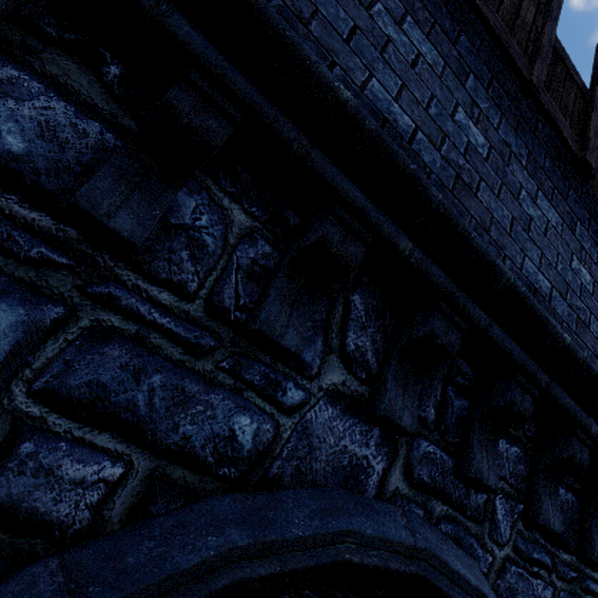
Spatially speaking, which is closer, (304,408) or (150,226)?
(150,226)

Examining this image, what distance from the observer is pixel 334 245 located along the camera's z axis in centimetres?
256

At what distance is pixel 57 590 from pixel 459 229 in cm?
269

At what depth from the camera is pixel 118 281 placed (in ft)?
7.45

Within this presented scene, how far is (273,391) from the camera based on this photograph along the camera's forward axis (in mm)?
2649

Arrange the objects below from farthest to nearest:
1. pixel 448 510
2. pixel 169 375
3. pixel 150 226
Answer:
pixel 448 510, pixel 169 375, pixel 150 226

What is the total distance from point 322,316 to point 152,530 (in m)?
1.39

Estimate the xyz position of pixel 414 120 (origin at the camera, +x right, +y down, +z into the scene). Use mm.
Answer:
(778, -1196, 2908)

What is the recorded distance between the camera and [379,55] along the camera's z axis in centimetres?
280

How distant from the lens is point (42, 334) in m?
2.09

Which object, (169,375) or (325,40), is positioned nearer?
(169,375)

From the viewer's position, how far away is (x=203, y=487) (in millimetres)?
2378

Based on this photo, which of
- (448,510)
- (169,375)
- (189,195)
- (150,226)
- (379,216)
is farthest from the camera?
(448,510)

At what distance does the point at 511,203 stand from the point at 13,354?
3.35 metres

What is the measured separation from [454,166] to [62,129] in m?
2.36

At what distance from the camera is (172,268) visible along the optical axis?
7.94 feet

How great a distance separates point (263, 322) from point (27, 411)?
104 centimetres

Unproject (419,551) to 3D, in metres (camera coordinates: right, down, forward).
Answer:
(0.74, 1.50, 2.78)

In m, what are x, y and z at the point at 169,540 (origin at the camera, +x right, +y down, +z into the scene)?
(-0.53, 1.01, 2.12)

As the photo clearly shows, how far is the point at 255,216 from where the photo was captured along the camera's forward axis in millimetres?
2720

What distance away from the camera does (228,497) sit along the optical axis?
2.35 metres

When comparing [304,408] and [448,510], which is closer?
[304,408]

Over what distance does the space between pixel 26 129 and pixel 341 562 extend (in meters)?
2.58
